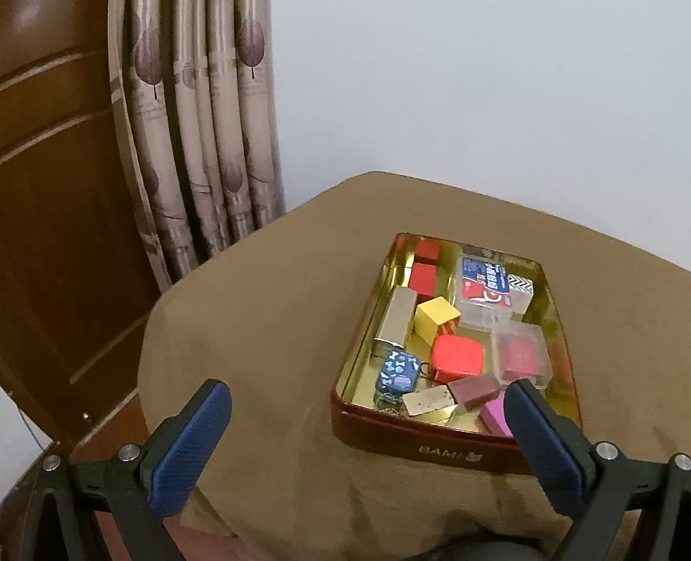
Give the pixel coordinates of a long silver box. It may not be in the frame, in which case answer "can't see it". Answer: 399,317
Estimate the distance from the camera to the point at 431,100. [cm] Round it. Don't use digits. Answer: Fifty-five centimetres.
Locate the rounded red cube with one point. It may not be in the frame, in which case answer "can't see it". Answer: 457,357
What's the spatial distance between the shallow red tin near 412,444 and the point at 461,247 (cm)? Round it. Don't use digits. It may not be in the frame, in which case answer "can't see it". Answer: Twenty-two centimetres.
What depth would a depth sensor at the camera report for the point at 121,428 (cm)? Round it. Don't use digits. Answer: Sixty-nine centimetres.
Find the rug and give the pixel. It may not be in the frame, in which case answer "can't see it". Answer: can't see it
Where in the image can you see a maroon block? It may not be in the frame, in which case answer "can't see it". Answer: 473,389
